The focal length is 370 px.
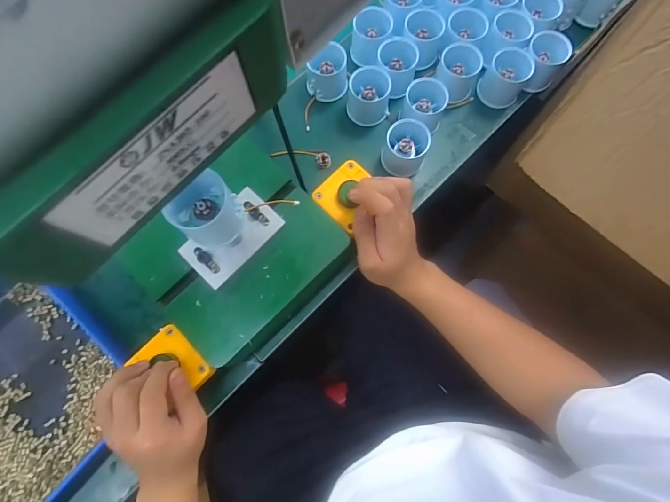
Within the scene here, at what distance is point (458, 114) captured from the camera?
513 mm

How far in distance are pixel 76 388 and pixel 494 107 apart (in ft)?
2.047

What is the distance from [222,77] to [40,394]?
465 mm

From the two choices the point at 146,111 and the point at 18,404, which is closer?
the point at 146,111

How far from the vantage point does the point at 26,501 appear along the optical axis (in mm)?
381

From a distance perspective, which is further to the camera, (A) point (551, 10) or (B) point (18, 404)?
(A) point (551, 10)

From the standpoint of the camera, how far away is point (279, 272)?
38.7 cm

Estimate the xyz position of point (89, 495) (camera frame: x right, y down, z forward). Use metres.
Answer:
(-0.432, 0.431, 0.656)

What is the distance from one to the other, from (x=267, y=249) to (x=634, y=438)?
0.351 metres

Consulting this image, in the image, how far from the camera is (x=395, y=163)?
0.484 m

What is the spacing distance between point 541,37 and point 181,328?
1.879ft

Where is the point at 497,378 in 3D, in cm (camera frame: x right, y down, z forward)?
(19.2, 15.1, 44.2)

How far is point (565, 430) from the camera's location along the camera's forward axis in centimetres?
36.3

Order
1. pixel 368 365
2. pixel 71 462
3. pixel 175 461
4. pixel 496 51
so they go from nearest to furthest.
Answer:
pixel 175 461, pixel 71 462, pixel 496 51, pixel 368 365

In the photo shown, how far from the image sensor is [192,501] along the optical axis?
1.230ft

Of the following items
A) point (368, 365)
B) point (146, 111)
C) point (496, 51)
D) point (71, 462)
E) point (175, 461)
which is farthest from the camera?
point (368, 365)

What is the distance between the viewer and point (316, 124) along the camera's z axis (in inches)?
19.87

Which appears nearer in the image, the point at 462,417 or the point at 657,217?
the point at 462,417

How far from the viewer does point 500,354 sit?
0.438 m

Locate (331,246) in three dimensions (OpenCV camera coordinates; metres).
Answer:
(-0.004, -0.005, 0.393)

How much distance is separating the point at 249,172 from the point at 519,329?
35.5cm

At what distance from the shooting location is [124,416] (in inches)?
12.53

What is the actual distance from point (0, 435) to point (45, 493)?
0.086m
